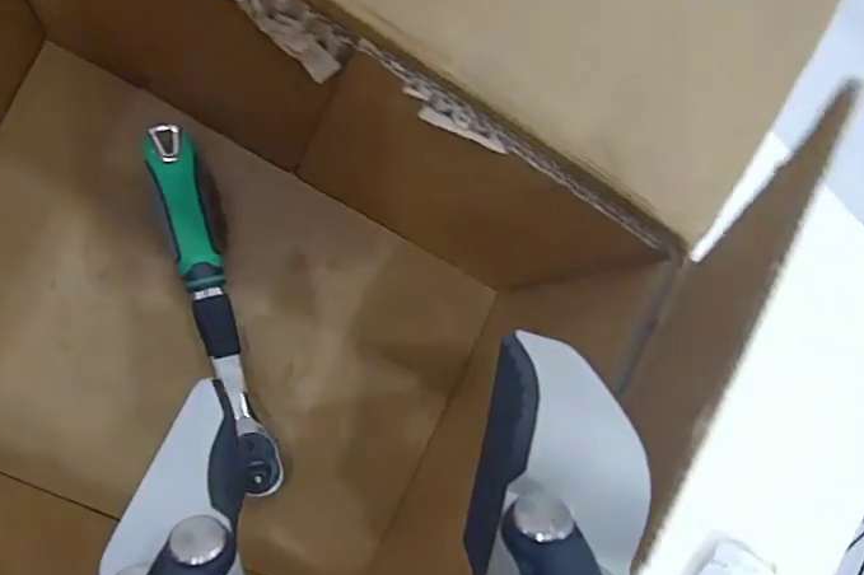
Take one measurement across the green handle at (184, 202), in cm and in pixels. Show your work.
Physical size ≈ 8.6 cm
Endpoints: (162, 128), (210, 285)
Size in the image = √((210 − 162)² + (285 − 128)²) = 164 px
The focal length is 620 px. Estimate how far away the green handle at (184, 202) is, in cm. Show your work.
Depth = focal length × physical size ÷ size in the image = 620 × 8.6 ÷ 164 = 32.5 cm
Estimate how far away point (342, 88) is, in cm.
23.9
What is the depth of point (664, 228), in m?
0.24
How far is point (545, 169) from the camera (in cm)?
23.1
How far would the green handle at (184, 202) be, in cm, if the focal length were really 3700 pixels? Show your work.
Depth = focal length × physical size ÷ size in the image = 3700 × 8.6 ÷ 164 = 194.0 cm
